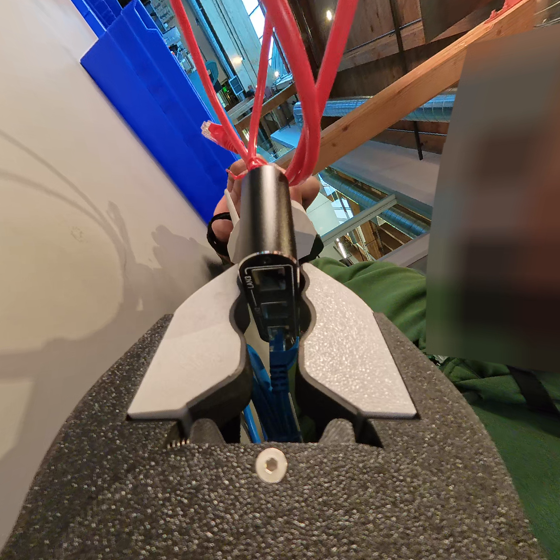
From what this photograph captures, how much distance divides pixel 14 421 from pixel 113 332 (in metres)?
0.062

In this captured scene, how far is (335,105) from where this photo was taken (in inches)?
164.21

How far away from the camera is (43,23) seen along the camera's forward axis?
0.291m

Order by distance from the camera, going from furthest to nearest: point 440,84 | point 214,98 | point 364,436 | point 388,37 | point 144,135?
1. point 388,37
2. point 440,84
3. point 144,135
4. point 214,98
5. point 364,436

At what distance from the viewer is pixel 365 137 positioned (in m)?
1.779

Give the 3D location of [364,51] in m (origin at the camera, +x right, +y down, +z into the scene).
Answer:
(1.168, -3.144, 3.763)

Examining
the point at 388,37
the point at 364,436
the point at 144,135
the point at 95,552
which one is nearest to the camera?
the point at 95,552

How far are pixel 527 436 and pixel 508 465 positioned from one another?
35 mm

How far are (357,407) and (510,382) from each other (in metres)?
0.314

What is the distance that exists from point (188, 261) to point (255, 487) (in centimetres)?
27.6

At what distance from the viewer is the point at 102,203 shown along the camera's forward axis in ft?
0.669

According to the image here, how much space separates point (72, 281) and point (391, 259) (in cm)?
275.3

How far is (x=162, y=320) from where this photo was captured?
3.50 inches

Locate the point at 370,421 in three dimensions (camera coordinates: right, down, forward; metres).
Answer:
(0.021, 0.033, 0.061)

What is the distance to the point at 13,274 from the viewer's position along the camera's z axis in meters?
0.112

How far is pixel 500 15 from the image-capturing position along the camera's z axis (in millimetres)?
1638

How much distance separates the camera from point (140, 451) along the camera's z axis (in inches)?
2.09

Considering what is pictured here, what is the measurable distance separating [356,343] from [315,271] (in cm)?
4.4

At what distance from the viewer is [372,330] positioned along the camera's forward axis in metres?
0.086

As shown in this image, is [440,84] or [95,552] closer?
[95,552]

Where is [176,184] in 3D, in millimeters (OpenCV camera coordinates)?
(-166, -152, 423)

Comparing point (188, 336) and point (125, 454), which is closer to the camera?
point (125, 454)

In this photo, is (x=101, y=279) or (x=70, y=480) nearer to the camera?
(x=70, y=480)
